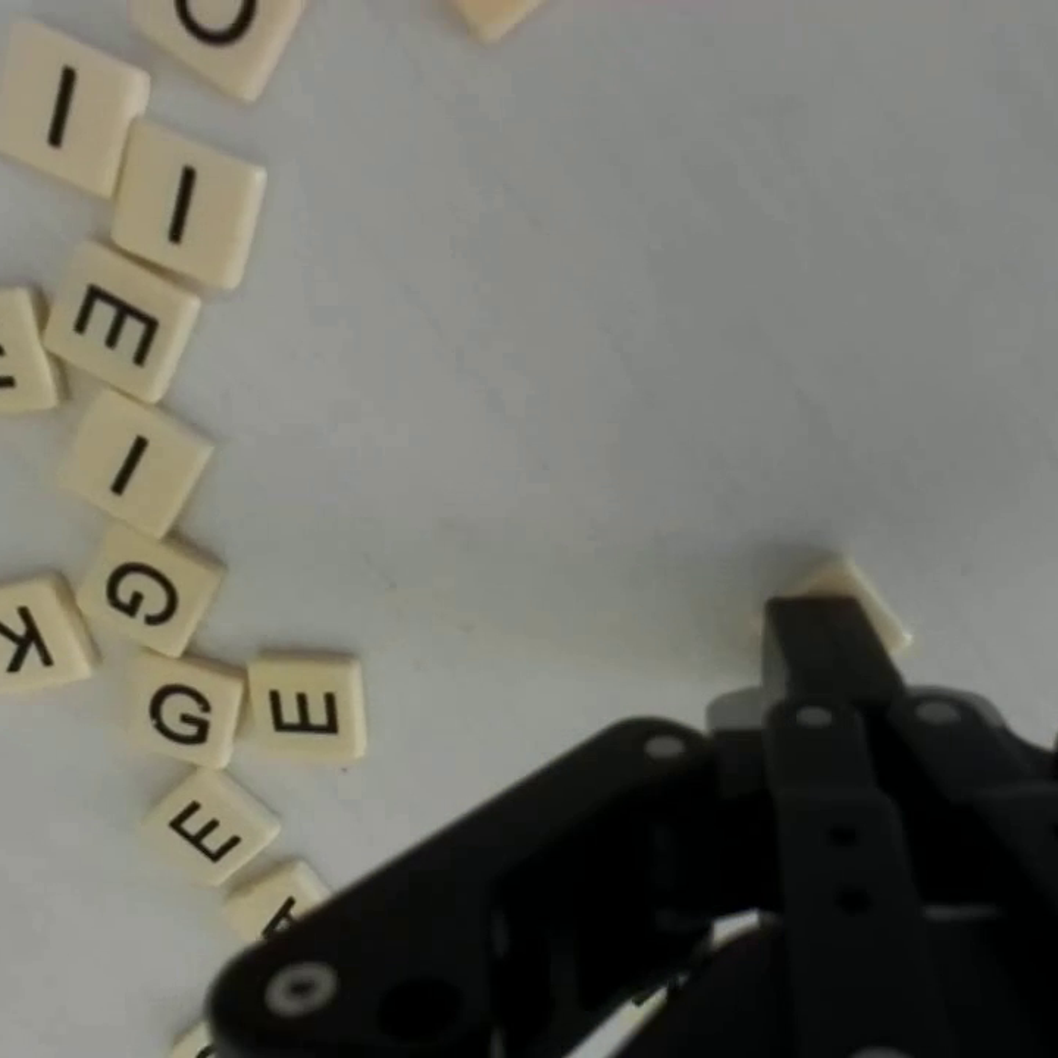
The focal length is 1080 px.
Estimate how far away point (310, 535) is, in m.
0.17
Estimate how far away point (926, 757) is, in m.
0.12
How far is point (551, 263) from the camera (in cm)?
15.5
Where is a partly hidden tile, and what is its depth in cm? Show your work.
Pixel: (74, 93)
Edges: (0, 79), (127, 136)
Size in pixels = sqrt((127 - 0)**2 + (136 - 79)**2) = 139 px
Real size ~ 1.8 cm
Depth = focal length * real size / size in pixels = 1080 * 1.8 / 139 = 14.0 cm
